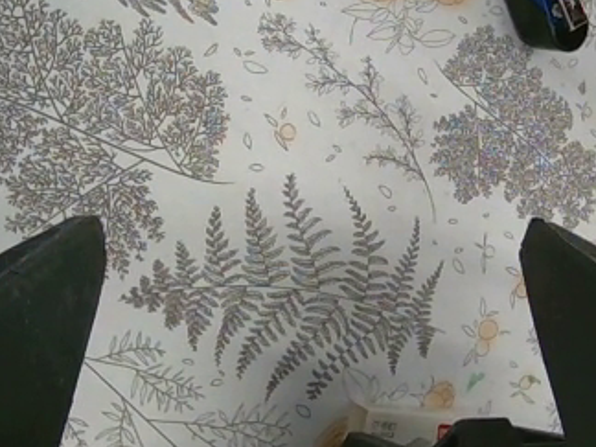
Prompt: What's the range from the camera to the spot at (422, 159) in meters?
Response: 0.352

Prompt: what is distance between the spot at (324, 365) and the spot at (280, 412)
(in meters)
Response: 0.029

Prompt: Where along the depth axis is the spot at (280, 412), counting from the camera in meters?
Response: 0.339

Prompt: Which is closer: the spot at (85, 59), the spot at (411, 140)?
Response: spot at (85, 59)

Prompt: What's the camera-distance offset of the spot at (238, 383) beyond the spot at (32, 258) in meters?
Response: 0.208

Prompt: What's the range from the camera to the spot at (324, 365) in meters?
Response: 0.345

